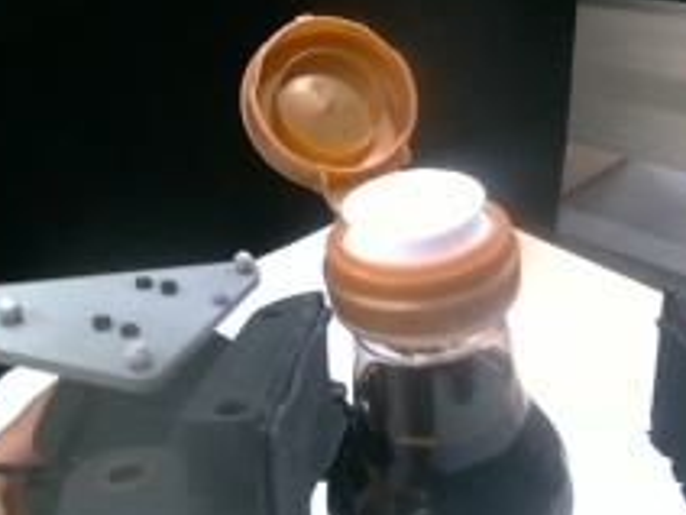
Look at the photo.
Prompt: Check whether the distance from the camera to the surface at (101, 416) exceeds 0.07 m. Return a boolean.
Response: true

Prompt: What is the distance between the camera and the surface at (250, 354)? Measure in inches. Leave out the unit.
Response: 3.5

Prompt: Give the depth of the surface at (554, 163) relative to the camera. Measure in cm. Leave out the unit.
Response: 144.7

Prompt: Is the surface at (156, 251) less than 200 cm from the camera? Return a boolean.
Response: true

